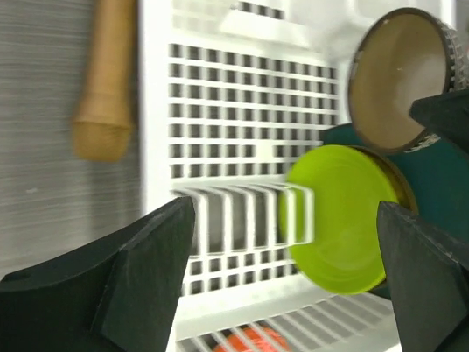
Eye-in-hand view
Which way the green plate at (340,261) moves to reach the dish rack at (242,95), left or right in the image: left.
Along the image's vertical axis, the green plate at (340,261) is displaced from the dish rack at (242,95) in this direction: down.
